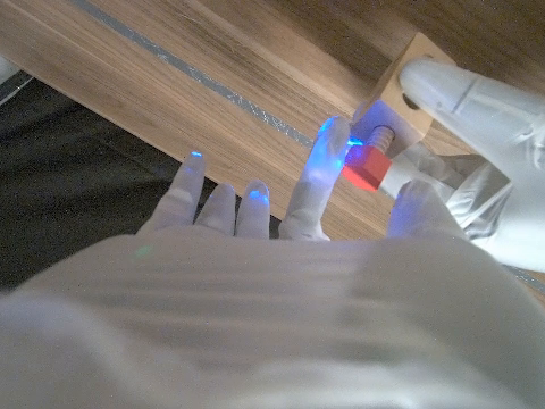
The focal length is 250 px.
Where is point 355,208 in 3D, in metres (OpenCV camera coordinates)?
(0.143, 0.007, 0.438)

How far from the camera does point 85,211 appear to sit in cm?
48.3

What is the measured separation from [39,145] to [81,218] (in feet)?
0.509

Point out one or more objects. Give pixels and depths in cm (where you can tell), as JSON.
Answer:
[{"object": "wooden block", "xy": [391, 90], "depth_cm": 14.9}, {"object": "screw", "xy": [368, 160]}]

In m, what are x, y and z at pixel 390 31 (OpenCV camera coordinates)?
(0.098, -0.133, 0.219)

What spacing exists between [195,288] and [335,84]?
26.7cm

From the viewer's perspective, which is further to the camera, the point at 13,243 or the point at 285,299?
the point at 13,243

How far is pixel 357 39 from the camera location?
9.18 inches

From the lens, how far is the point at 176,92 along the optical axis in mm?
386

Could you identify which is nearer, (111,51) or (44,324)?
(44,324)

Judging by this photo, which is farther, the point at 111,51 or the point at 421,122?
the point at 111,51

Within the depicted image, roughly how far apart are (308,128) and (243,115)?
9.6 centimetres

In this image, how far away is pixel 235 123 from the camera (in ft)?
1.269

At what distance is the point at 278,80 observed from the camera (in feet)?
0.978

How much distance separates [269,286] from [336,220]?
0.448 metres

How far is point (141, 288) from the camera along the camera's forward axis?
64 millimetres

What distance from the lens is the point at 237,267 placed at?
67 mm

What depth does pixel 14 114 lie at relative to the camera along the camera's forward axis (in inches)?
18.96
